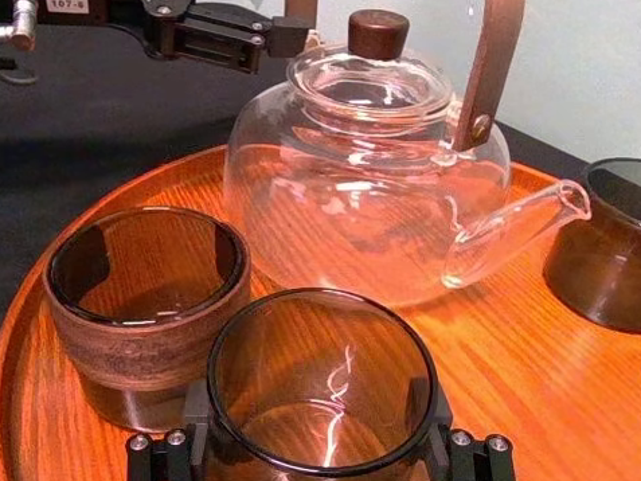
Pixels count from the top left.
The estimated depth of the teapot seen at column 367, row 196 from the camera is 8.8 in.
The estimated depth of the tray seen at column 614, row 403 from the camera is 8.9 in.
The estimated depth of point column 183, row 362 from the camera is 7.0 in.
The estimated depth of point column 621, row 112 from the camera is 16.0 in.
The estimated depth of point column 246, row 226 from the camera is 10.1 in.
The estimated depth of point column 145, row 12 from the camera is 9.6 in.
